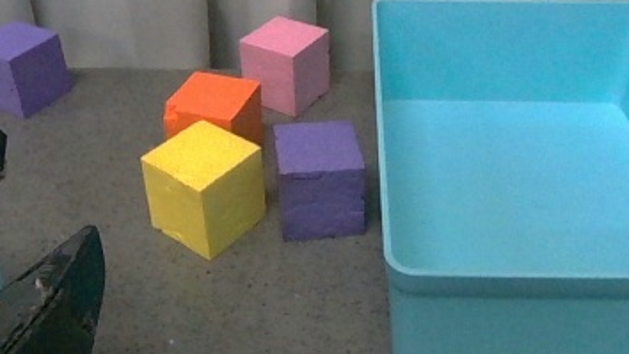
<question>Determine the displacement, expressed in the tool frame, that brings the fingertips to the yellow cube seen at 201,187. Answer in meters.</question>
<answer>0.09 meters left; 0.22 meters down; 0.29 meters forward</answer>
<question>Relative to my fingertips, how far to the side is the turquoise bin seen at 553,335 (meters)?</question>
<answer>0.11 meters right</answer>
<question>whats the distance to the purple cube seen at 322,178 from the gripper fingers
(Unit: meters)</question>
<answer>approx. 0.38 meters</answer>
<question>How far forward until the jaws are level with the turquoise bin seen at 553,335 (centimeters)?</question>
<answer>approx. 17 centimeters</answer>
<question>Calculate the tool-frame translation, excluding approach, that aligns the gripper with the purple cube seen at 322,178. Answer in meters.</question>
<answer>0.01 meters left; 0.22 meters down</answer>
